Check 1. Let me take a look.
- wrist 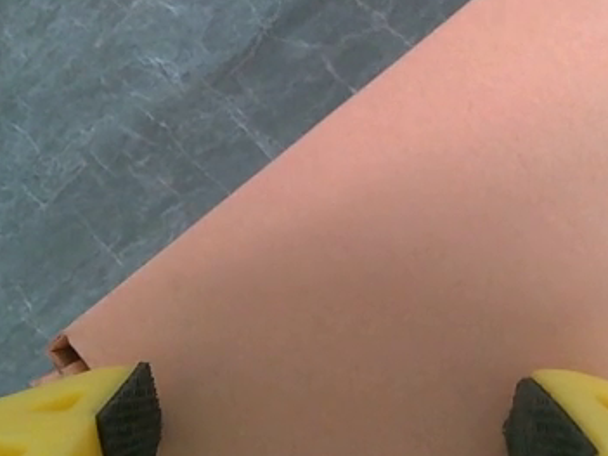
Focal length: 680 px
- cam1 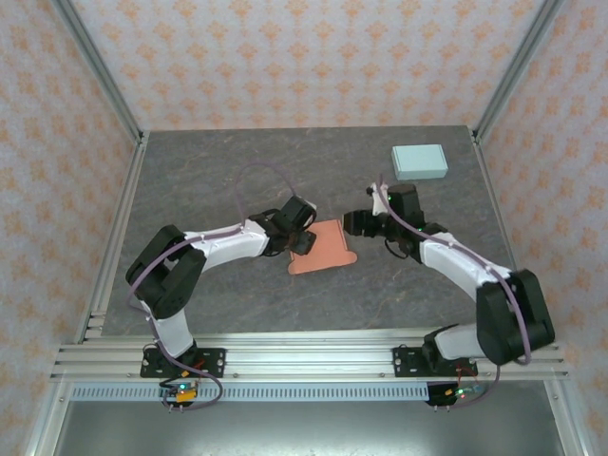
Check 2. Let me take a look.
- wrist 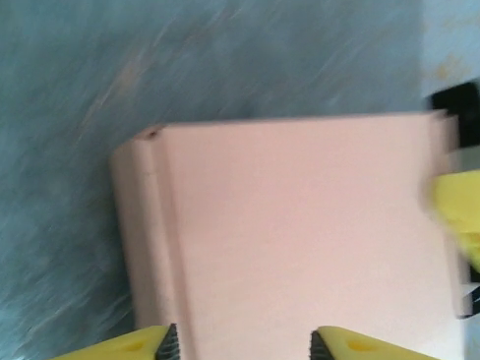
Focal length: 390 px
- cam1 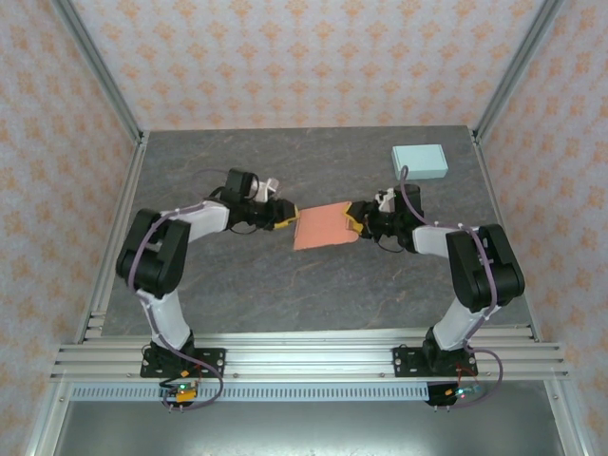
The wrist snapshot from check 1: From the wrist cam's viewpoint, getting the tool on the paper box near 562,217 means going up.
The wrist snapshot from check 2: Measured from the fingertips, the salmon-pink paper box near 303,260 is 5.7 cm away.
